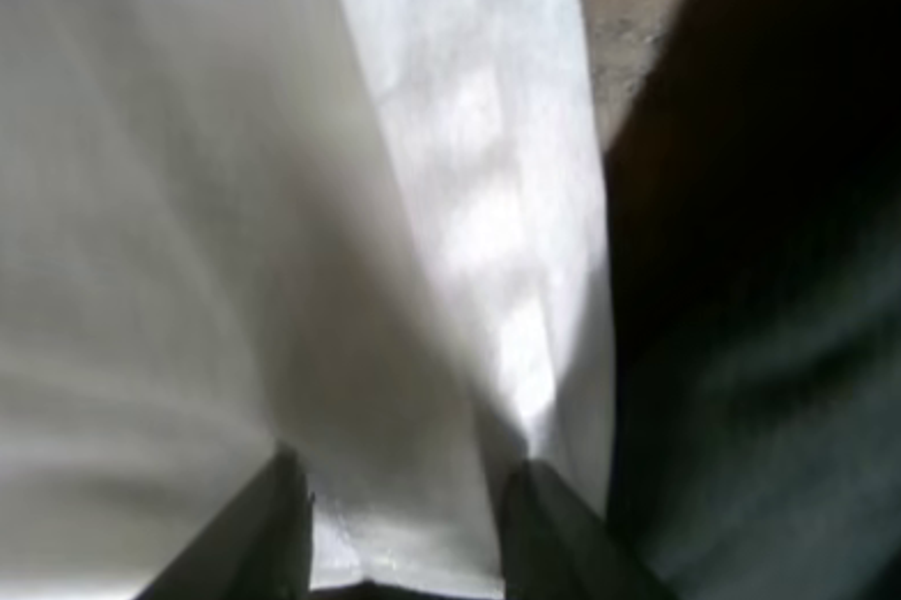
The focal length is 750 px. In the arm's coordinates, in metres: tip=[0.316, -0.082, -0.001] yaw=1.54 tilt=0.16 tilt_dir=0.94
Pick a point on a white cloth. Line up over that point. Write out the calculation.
White cloth: pixel (139, 159)
Going straight down, the gripper lands at: (398, 462)
Error right in the picture ≈ -0.027 m
Error up in the picture ≈ 0.044 m
Picture right, in the arm's axes = (cos(yaw), sin(yaw)) = (cos(1.54), sin(1.54)) = (0.031, 1.000)
Picture up, in the arm's axes = (-sin(yaw), cos(yaw)) = (-1.000, 0.031)
Move = error right × picture right + error up × picture up = -0.027 × (0.031, 1.000) + 0.044 × (-1.000, 0.031) = (-0.045, -0.026) m
New position = tip + move = (0.316, -0.082) + (-0.045, -0.026) = (0.271, -0.108) m
Distance to move = √((-0.045)² + (-0.026)²) = 0.052 m
Lined up before moving (within 0.02 m)? 0.052 ≥ 0.02, so no
